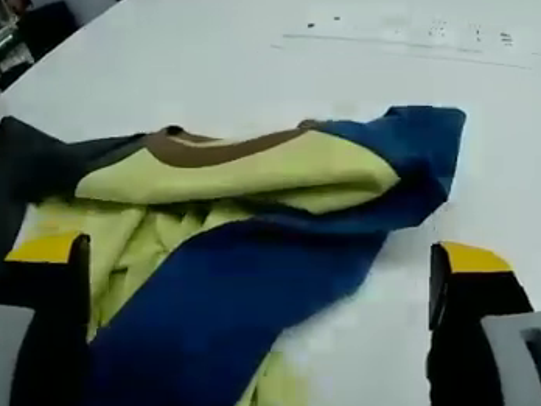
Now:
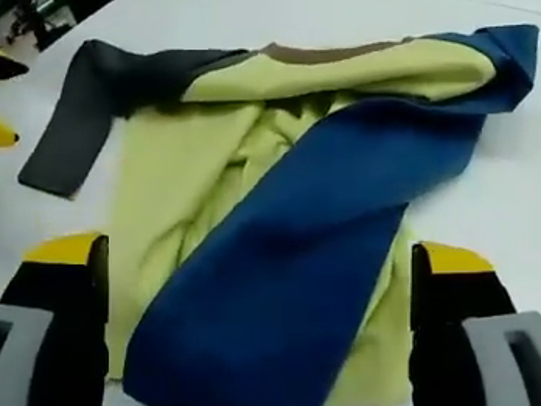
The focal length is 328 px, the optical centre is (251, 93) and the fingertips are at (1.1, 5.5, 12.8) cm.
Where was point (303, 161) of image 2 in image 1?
[169, 285]
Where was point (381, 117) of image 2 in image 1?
[258, 237]
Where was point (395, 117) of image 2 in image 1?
[274, 237]
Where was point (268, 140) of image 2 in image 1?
[149, 246]
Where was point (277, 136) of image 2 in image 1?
[156, 244]
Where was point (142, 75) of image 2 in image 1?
[47, 162]
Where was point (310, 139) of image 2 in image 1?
[179, 259]
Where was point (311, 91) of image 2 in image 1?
[189, 199]
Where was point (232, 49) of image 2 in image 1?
[130, 134]
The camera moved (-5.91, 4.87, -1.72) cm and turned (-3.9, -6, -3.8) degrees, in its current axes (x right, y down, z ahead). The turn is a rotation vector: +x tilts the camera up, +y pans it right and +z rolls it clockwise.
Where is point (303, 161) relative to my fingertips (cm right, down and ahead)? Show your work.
Same point in image 1: (169, 285)
Lens distortion: too large to triangulate
Depth ≈ 16.4 cm
Right of the camera = (x − centre x) × depth ÷ focal length = (303 − 251) × 16.4 ÷ 328 = 2.6 cm
Down from the camera = (y − centre y) × depth ÷ focal length = (161 − 93) × 16.4 ÷ 328 = 3.4 cm
Offset = (right, down, depth) − fingertips = (2.6, 3.4, 16.4) − (1.1, 5.5, 12.8) = (1.5, -2.1, 3.6) cm
Would the fingertips close on that exact spot? no
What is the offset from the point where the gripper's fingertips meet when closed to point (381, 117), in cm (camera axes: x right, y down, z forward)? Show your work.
Same point in image 1: (258, 237)
Lens distortion: too large to triangulate
Depth ≈ 17.7 cm
Right of the camera ≈ 7.4 cm
Down from the camera ≈ 1.4 cm
Offset = (right, down, depth) − fingertips = (7.4, 1.4, 17.7) − (1.1, 5.5, 12.8) = (6.3, -4.1, 4.9) cm
Would the fingertips close on that exact spot? no
